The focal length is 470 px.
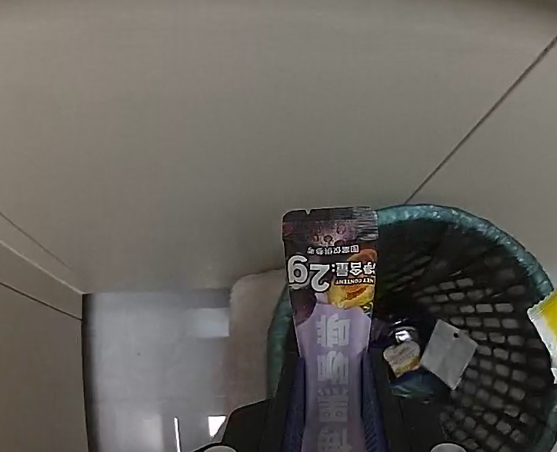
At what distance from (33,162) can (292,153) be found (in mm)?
190

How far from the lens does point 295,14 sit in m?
0.201

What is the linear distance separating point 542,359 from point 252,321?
359 millimetres

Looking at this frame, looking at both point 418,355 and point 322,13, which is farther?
point 418,355

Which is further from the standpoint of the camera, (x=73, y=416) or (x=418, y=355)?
(x=73, y=416)

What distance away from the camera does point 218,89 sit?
0.255m

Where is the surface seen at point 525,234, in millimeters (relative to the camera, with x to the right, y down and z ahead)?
(312, 7, 547)

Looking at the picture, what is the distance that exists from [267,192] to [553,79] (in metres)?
0.242

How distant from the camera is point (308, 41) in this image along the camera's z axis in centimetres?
22.1

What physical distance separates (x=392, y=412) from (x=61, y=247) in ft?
1.637

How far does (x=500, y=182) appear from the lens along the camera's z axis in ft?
1.279

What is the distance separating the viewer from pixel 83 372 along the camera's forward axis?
0.767 meters

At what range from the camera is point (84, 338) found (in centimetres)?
78.4

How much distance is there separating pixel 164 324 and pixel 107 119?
58.3 centimetres

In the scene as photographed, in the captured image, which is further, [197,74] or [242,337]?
[242,337]

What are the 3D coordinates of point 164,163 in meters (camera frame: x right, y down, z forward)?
(-0.083, -0.046, 0.336)

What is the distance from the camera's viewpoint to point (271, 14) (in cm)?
20.1

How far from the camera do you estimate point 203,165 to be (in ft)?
1.129

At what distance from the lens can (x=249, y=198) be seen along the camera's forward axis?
0.410 metres

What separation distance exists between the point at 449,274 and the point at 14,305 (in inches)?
19.65

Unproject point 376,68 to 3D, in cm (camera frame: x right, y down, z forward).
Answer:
(5.1, -8.5, 24.1)

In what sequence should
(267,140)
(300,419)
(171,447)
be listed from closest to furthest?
(300,419), (267,140), (171,447)

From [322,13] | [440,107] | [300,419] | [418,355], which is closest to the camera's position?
[300,419]
